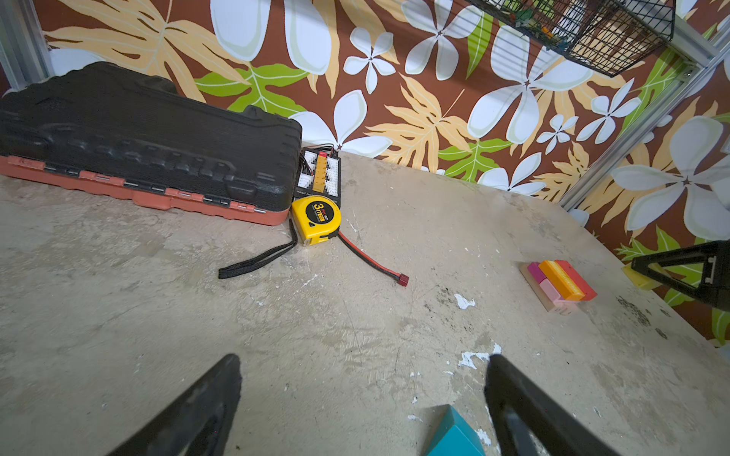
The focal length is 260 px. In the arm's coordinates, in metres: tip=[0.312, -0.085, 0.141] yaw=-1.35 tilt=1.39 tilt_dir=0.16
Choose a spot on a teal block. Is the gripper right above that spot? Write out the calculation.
Teal block: pixel (454, 440)
Where the gripper would land: below the image
Offset right in the image ≈ 0.110 m
Offset up in the image ≈ 0.014 m
Image right, in the arm's axes = (cos(yaw), sin(yaw)) = (cos(-1.35), sin(-1.35)) = (0.219, -0.976)
Image up, in the arm's axes = (-sin(yaw), cos(yaw)) = (0.976, 0.219)
Move = offset right · image right + offset up · image up = 0.110 · (0.219, -0.976) + 0.014 · (0.976, 0.219) = (0.038, -0.104) m
Goal = tip + move = (0.312, -0.085) + (0.038, -0.104) = (0.350, -0.189) m
Length of the move = √(0.038² + (-0.104)²) = 0.111 m
Lined up (within 0.02 m)? 0.111 ≥ 0.02, so no
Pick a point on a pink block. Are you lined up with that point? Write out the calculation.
Pink block: pixel (533, 268)
Where the gripper would land: below the image
Offset right in the image ≈ 0.320 m
Offset up in the image ≈ 0.231 m
Image right, in the arm's axes = (cos(yaw), sin(yaw)) = (cos(-1.35), sin(-1.35)) = (0.219, -0.976)
Image up, in the arm's axes = (-sin(yaw), cos(yaw)) = (0.976, 0.219)
Move = offset right · image right + offset up · image up = 0.320 · (0.219, -0.976) + 0.231 · (0.976, 0.219) = (0.296, -0.262) m
Goal = tip + move = (0.312, -0.085) + (0.296, -0.262) = (0.608, -0.347) m
Length of the move = √(0.296² + (-0.262)²) = 0.395 m
Lined up (within 0.02 m)? 0.395 ≥ 0.02, so no
